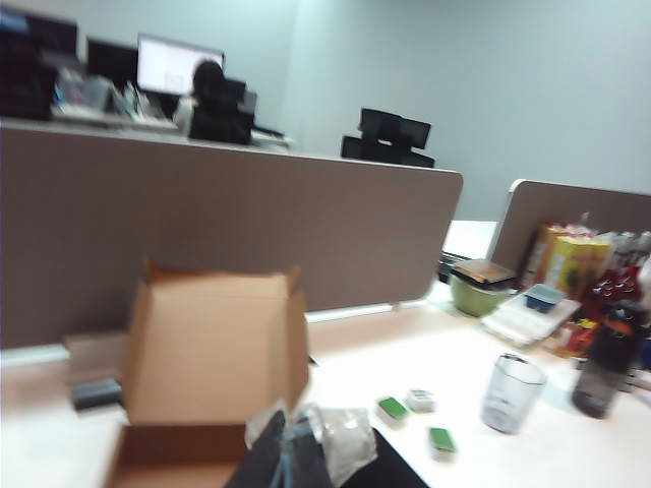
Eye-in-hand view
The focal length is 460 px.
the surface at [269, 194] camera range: 77.6 cm
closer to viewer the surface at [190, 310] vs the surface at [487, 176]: the surface at [190, 310]
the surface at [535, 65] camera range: 292.3 cm
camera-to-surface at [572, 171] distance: 273.9 cm
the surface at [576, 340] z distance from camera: 109.6 cm
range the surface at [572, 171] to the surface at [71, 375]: 280.3 cm
